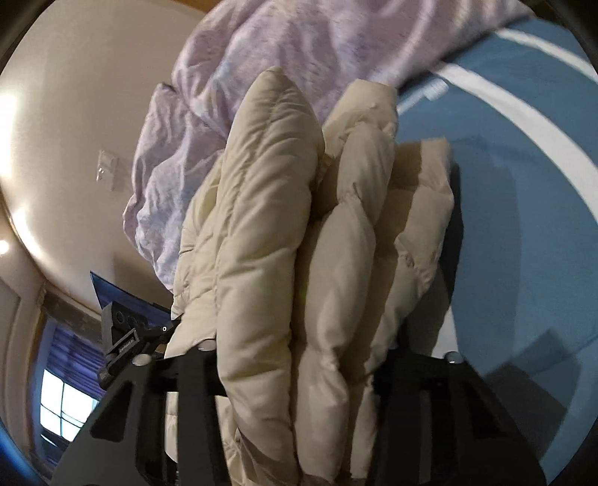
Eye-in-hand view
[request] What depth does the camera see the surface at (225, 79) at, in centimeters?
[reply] 27.4cm
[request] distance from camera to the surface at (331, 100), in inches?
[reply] 10.5in
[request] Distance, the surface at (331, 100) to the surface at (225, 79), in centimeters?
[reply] 16.4cm
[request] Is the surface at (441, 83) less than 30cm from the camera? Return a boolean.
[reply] True
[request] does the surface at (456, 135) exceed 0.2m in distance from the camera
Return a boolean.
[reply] False
